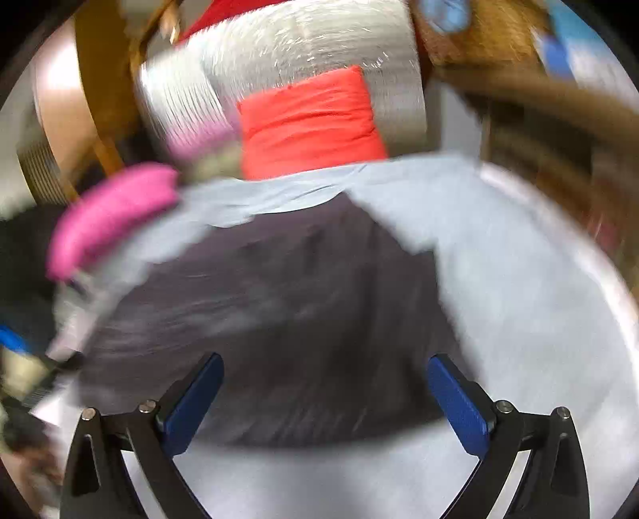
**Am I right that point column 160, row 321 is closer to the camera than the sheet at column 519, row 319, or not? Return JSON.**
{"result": false}

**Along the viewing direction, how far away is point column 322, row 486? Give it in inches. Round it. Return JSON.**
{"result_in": 5}

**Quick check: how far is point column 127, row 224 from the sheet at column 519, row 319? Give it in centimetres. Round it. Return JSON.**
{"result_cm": 68}

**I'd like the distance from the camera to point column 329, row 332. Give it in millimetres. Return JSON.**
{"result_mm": 201}

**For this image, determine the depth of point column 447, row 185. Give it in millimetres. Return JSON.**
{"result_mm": 381}

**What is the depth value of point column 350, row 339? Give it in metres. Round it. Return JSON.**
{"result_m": 0.19}

